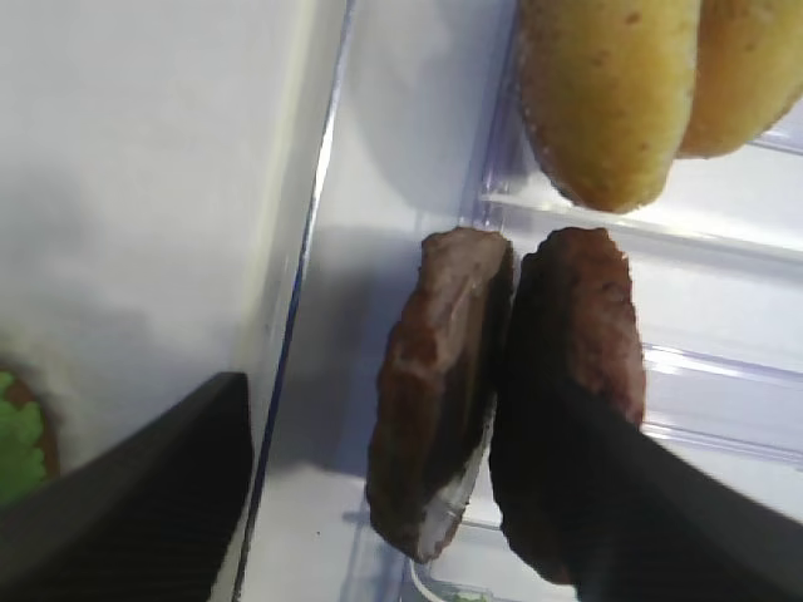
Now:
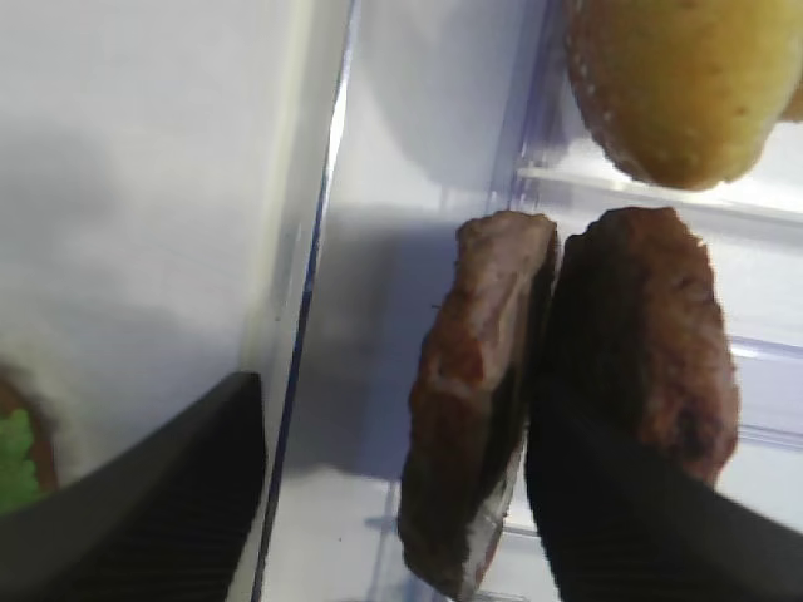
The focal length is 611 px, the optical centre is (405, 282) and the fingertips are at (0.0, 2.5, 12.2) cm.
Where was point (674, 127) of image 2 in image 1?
[595, 159]
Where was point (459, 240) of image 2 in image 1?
[423, 249]
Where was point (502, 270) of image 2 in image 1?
[456, 273]
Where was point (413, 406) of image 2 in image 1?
[379, 385]
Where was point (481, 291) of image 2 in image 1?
[437, 290]
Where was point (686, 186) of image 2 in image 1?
[611, 208]
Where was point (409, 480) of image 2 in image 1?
[375, 448]
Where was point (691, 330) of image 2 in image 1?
[608, 324]
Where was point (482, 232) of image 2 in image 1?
[441, 243]
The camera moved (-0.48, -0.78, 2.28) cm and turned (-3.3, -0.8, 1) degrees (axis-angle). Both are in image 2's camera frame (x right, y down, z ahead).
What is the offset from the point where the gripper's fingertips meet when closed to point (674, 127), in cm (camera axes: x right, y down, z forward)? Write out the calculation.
Match in image 1: (595, 159)
Lens distortion: small
With the camera's turn undone = (595, 159) rotated by (3.3, 0.8, -1) degrees = (605, 118)
Parallax in x = 605 - 674 = -69 px
Pixels from centre = 605 - 405 = 200 px
Depth = (focal length * move right - pixels from centre * move ahead) / parallax = (611 * (-0.48) - 200 * 2.28) / (-69) = (-293.28 - 456) / (-69) = -749.28 / (-69) = 10.9 cm
Right of the camera = (x - centre x) * depth / focal length = (674 - 405) * 10.9 / 611 = 4.8 cm
Down from the camera = (y - centre y) * depth / focal length = (127 - 282) * 10.9 / 611 = -2.8 cm
Offset = (right, down, depth) - fingertips = (4.8, -2.8, 10.9) - (0.0, 2.5, 12.2) = (4.8, -5.3, -1.3) cm
Between the fingers? no
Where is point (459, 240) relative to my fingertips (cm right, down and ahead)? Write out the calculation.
Match in image 1: (423, 249)
Lens distortion: small
With the camera's turn undone = (423, 249) rotated by (3.3, 0.8, -1) degrees = (431, 213)
Parallax in x = 431 - 459 = -28 px
Pixels from centre = 431 - 405 = 26 px
Depth = (focal length * move right - pixels from centre * move ahead) / parallax = (611 * (-0.48) - 26 * 2.28) / (-28) = (-293.28 - 59.28) / (-28) = -352.56 / (-28) = 12.6 cm
Right of the camera = (x - centre x) * depth / focal length = (459 - 405) * 12.6 / 611 = 1.1 cm
Down from the camera = (y - centre y) * depth / focal length = (240 - 282) * 12.6 / 611 = -0.9 cm
Offset = (right, down, depth) - fingertips = (1.1, -0.9, 12.6) - (0.0, 2.5, 12.2) = (1.1, -3.4, 0.4) cm
Between the fingers? no
